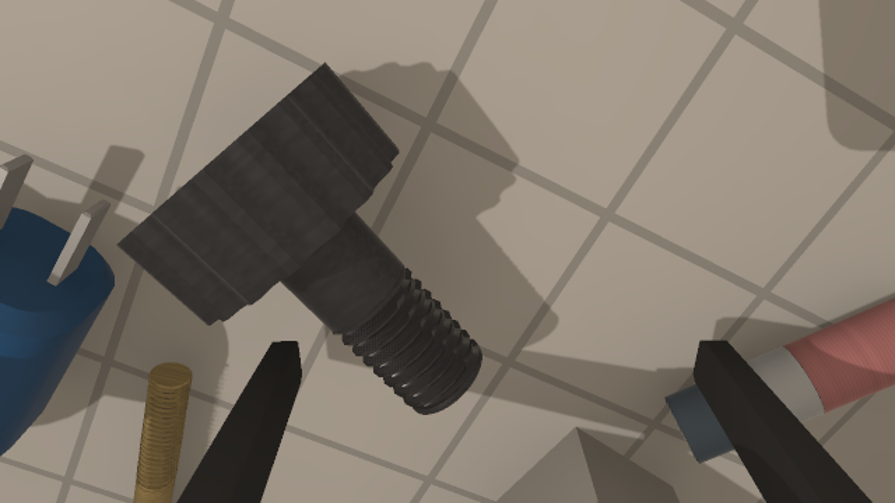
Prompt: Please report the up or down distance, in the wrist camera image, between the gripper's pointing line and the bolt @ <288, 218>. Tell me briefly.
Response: 1.5 inches up.

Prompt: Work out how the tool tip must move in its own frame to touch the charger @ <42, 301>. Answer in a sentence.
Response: It needs 2.9 inches to the left, 0.8 inches up and 0.5 inches back.

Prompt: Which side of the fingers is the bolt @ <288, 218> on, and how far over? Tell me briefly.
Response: 1.1 inches to the left.

